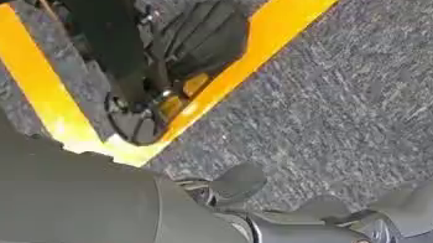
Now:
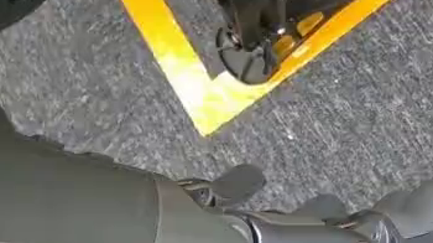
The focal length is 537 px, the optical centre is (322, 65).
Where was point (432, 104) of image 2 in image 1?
[313, 153]
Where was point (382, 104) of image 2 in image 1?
[268, 156]
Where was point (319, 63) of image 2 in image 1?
[207, 121]
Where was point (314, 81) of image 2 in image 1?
[203, 138]
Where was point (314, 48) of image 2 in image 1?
[202, 107]
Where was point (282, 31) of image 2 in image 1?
[168, 93]
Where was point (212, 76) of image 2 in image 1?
[102, 139]
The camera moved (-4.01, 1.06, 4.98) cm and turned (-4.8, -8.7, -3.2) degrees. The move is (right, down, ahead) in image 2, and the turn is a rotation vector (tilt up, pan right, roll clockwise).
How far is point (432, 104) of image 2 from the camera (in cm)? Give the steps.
Match in image 1: (313, 153)
Lens distortion: small
Without the rotation = (313, 153) rotated by (4.8, 8.7, 3.2) degrees = (391, 109)
Shift in x = 391 − 432 = -41 px
Pixels from centre = 391 − 322 = 69 px
Depth = (focal length × move right − pixels from centre × move ahead) / shift = (537 × (-4.01) − 69 × 4.98) / (-41) = (-2153.37 − 343.62) / (-41) = -2496.99 / (-41) = 60.9 cm
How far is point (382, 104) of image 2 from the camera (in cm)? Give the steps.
Match in image 1: (268, 156)
Lens distortion: small
Without the rotation = (268, 156) rotated by (4.8, 8.7, 3.2) degrees = (346, 109)
Shift in x = 346 − 382 = -36 px
Pixels from centre = 346 − 322 = 24 px
Depth = (focal length × move right − pixels from centre × move ahead) / shift = (537 × (-4.01) − 24 × 4.98) / (-36) = (-2153.37 − 119.52) / (-36) = -2272.89 / (-36) = 63.1 cm
